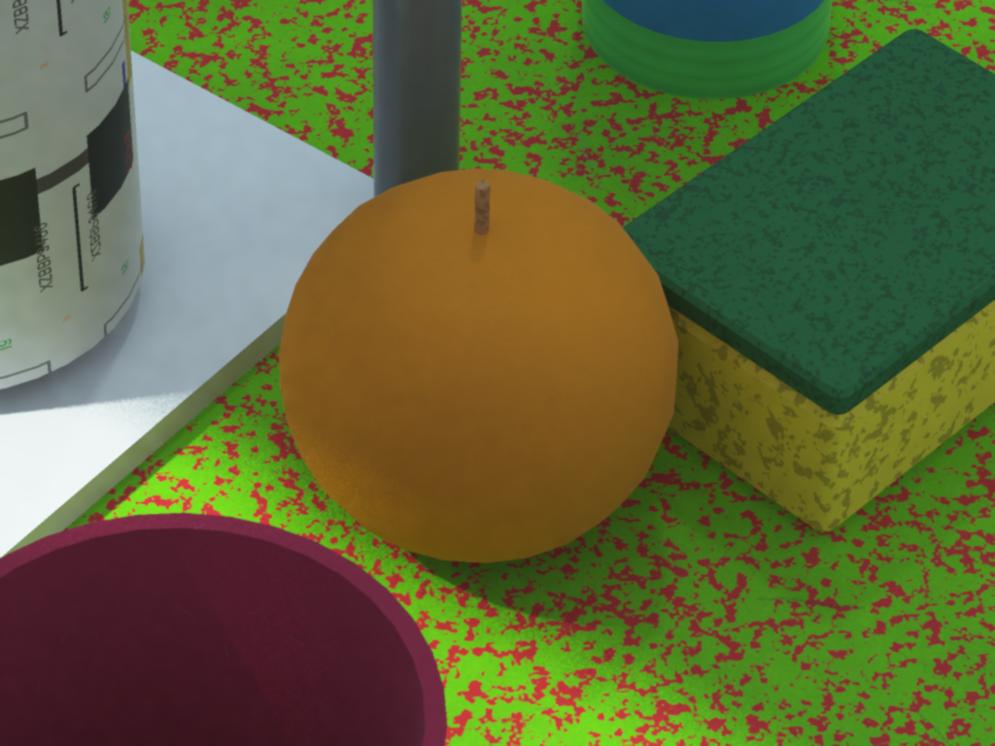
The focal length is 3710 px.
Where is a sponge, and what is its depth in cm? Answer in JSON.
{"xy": [839, 282], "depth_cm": 65.3}
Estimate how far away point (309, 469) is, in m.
0.64
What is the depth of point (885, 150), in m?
0.68
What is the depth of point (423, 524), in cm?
62.4
